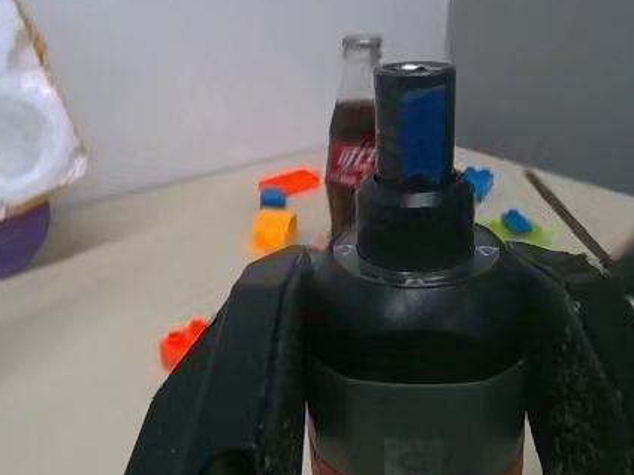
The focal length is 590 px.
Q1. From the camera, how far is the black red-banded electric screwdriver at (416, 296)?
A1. 7.7 centimetres

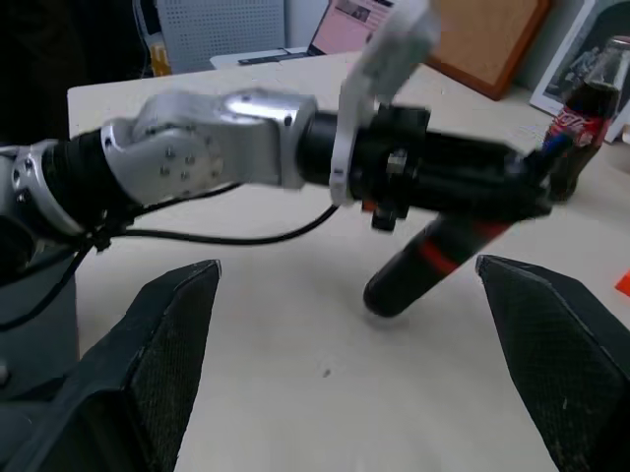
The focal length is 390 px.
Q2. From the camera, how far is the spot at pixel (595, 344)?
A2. 6.2 centimetres

